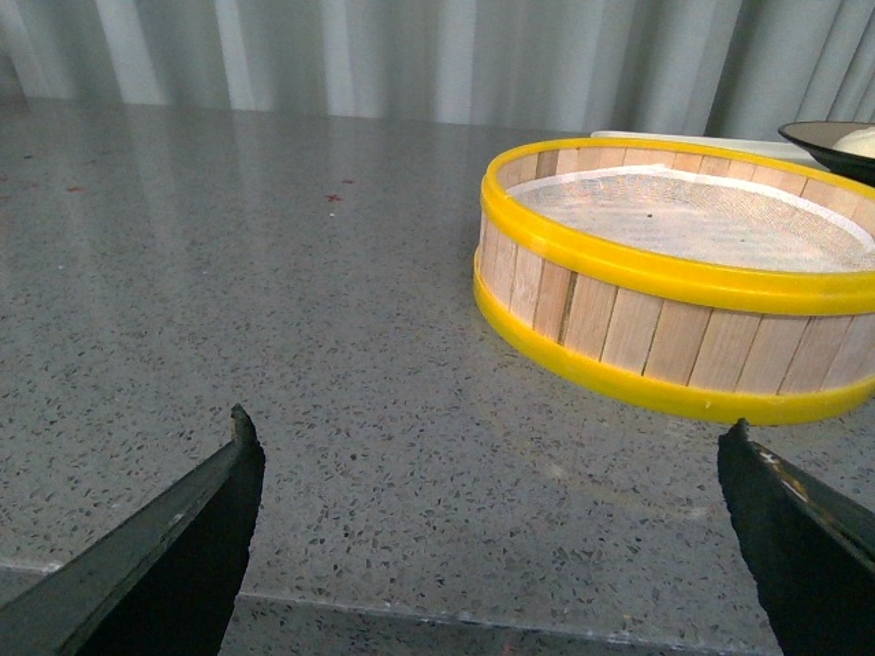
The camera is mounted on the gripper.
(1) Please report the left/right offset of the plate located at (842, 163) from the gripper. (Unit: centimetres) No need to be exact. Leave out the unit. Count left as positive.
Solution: -24
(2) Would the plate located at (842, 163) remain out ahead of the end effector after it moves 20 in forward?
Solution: no
